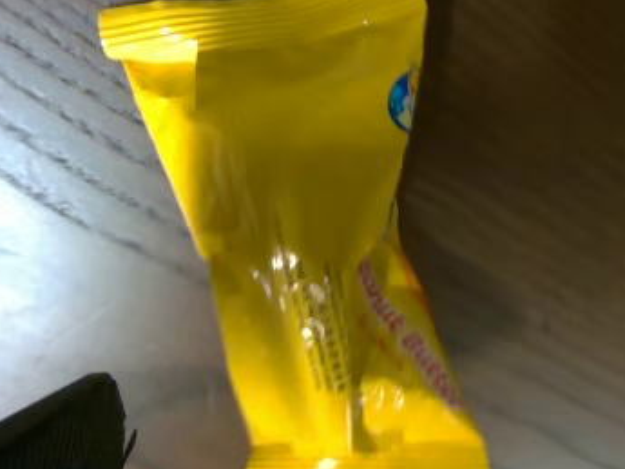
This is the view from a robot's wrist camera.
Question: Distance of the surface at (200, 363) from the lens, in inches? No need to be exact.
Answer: 6 inches

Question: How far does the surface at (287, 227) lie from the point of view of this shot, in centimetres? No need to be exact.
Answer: 11 centimetres

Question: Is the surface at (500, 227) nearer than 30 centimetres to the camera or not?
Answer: Yes

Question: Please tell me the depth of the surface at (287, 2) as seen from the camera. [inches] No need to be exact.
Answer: 5 inches

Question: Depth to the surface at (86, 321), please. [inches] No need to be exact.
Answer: 6 inches

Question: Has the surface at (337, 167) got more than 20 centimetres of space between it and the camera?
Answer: No

